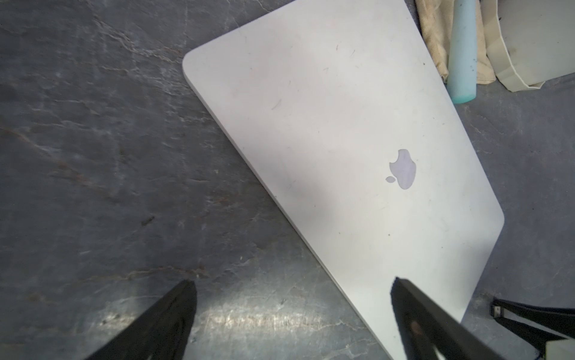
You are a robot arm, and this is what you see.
**Question:** Guess how far the laptop at [341, 124] is from the lens.
**Answer:** ~0.158 m

**Question:** Shift the hand to face the laptop at [341, 124]: how much over and up or down?
**Answer:** right by 0.040 m, up by 0.051 m

